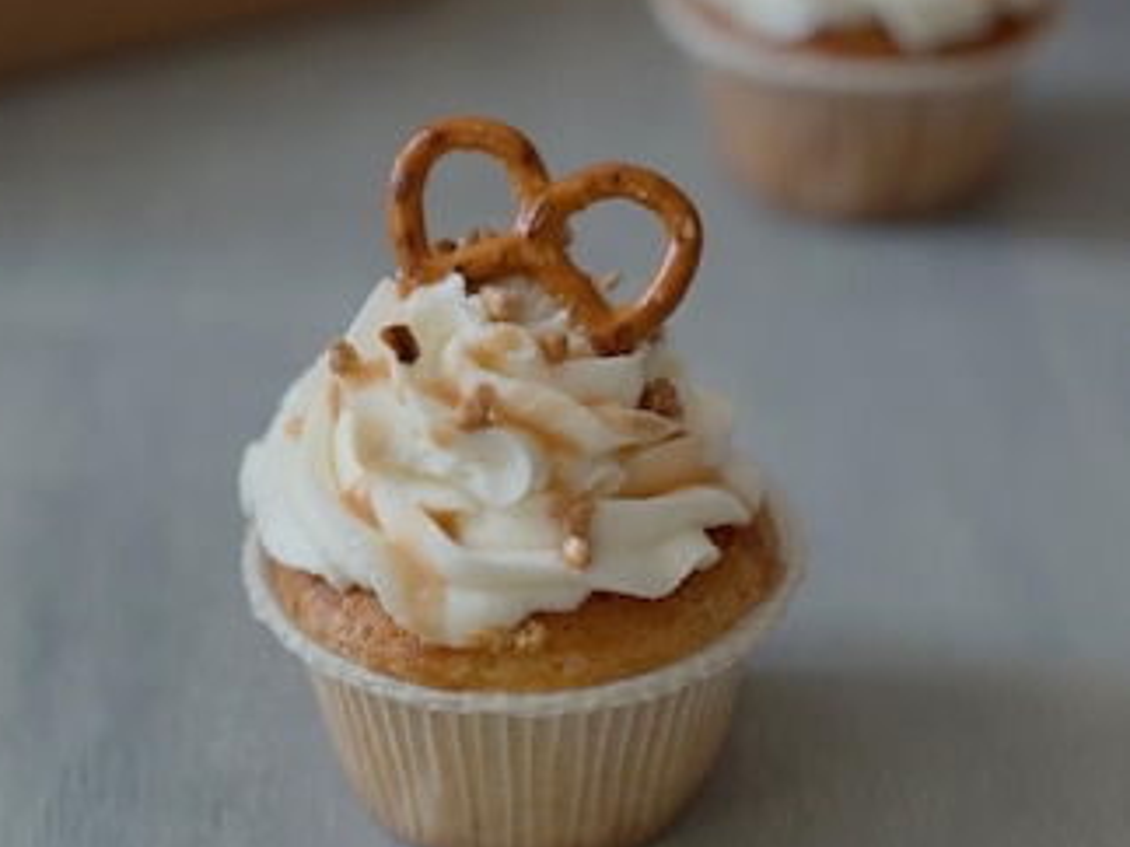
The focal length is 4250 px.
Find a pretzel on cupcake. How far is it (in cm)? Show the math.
Position in the image: (544, 229)
Edges: (390, 180), (690, 281)
Span in pixels = √((690 - 390)² + (281 - 180)²) = 317 px
Real span ≈ 4.0 cm
Depth = focal length · real span / span in pixels = 4250 · 4.0 / 317 = 53.6 cm
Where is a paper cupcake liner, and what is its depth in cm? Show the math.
Position in the image: (530, 740)
Edges: (334, 747), (725, 733)
Span in pixels = √((725 - 334)² + (747 - 733)²) = 391 px
Real span ≈ 4.9 cm
Depth = focal length · real span / span in pixels = 4250 · 4.9 / 391 = 53.3 cm
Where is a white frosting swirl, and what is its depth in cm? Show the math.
Position in the image: (491, 467)
Edges: (246, 456), (760, 477)
Span in pixels = √((760 - 246)² + (477 - 456)²) = 514 px
Real span ≈ 6.4 cm
Depth = focal length · real span / span in pixels = 4250 · 6.4 / 514 = 52.9 cm
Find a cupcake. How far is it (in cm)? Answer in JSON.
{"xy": [516, 533], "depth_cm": 52.2}
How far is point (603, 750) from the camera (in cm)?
52.9
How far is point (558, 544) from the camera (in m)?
0.522
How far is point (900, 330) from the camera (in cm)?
66.8
